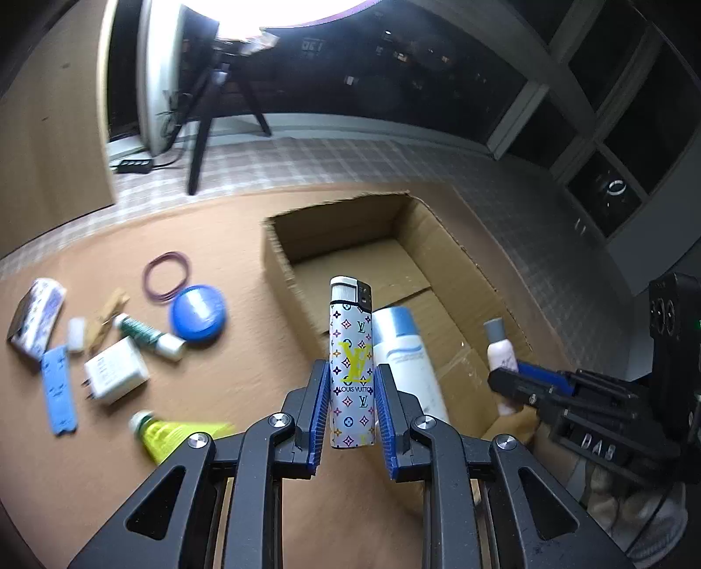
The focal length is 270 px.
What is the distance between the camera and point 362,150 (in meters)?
0.431

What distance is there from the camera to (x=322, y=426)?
0.283 feet

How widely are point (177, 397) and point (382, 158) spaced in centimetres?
46.4

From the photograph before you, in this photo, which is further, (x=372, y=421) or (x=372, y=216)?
(x=372, y=216)

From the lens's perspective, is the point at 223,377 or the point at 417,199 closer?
the point at 223,377

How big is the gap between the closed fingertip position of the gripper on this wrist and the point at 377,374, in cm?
1.9

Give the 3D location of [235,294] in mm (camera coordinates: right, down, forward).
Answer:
(-103, -4, 224)

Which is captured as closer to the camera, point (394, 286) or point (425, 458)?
point (425, 458)

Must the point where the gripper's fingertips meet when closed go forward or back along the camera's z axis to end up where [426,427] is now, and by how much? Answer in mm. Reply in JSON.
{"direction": "back", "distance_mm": 54}

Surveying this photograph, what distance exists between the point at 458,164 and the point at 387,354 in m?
0.545

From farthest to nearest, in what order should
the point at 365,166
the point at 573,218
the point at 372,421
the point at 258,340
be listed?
the point at 573,218, the point at 365,166, the point at 258,340, the point at 372,421

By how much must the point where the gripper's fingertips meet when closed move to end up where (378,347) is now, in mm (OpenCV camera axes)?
(22, 4, 82)

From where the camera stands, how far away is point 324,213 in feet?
0.749

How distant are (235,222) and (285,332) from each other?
5.39 inches

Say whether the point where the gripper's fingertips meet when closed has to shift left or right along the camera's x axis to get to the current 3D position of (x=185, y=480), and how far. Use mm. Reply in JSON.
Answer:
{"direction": "left", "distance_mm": 43}

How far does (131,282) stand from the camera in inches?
7.60

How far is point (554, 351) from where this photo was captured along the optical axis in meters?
0.321

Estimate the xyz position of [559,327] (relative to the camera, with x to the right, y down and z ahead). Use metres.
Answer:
(0.356, 0.048, 0.361)

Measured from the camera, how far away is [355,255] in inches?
11.02

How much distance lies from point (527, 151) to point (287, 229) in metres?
1.123

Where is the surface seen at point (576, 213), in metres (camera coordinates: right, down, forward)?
(1.037, -0.393, 0.873)

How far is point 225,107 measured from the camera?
1.082ft

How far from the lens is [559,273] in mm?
461

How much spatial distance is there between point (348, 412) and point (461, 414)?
0.543ft

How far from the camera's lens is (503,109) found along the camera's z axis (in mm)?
569

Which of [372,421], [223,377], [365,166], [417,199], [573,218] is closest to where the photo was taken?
[372,421]

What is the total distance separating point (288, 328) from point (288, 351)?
20mm
